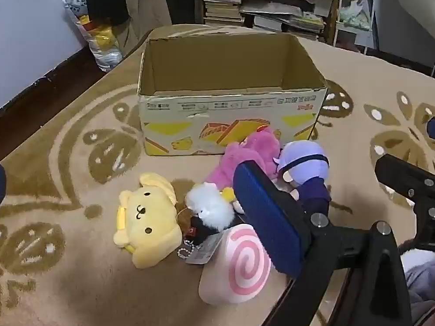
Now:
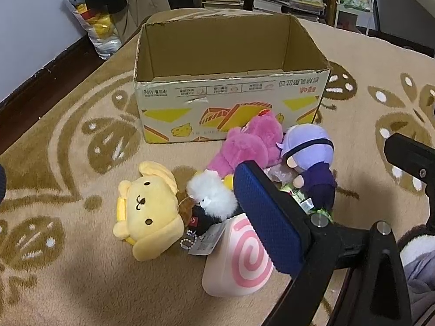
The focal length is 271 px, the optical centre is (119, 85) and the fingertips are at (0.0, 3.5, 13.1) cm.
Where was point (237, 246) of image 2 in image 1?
[234, 256]
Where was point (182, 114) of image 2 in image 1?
[182, 128]
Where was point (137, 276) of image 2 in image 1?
[136, 283]
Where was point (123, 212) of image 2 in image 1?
[123, 220]
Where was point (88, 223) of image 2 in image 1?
[88, 231]
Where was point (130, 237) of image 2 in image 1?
[129, 245]
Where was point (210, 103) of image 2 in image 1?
[210, 118]
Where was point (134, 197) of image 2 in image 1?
[134, 206]
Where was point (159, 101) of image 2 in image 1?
[161, 114]
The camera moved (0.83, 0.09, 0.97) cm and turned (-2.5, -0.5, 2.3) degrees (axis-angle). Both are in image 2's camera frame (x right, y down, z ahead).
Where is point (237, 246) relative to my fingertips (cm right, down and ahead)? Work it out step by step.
In image 1: (234, 256)
Lens distortion: too large to triangulate
Depth ≈ 18.3 cm
Right of the camera ≈ 10.0 cm
Down from the camera ≈ 13.7 cm
Offset = (right, down, depth) - fingertips = (10.0, 13.7, 18.3) - (0.0, 3.5, 13.1) = (10.0, 10.2, 5.2) cm
Would the fingertips close on that exact spot? no
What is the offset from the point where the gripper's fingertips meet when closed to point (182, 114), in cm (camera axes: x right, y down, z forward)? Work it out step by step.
In image 1: (182, 128)
Lens distortion: small
With the camera's turn undone = (182, 128) rotated by (2.5, 0.5, -2.3) degrees = (186, 113)
Shift in x = 186 - 182 = 4 px, too small to triangulate
Depth ≈ 31.5 cm
Right of the camera ≈ 7.4 cm
Down from the camera ≈ 3.5 cm
Offset = (right, down, depth) - fingertips = (7.4, 3.5, 31.5) - (0.0, 3.5, 13.1) = (7.4, 0.0, 18.4) cm
Would the fingertips close on that exact spot? no
